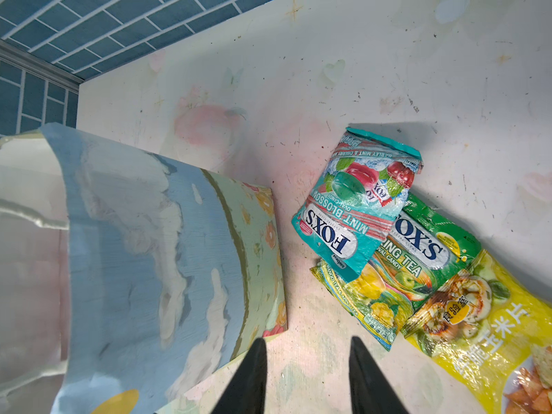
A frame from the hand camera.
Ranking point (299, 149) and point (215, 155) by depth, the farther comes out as point (215, 155).
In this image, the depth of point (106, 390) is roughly 5.4 inches.
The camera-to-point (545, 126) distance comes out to 8.9 inches.
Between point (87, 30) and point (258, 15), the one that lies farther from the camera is point (87, 30).
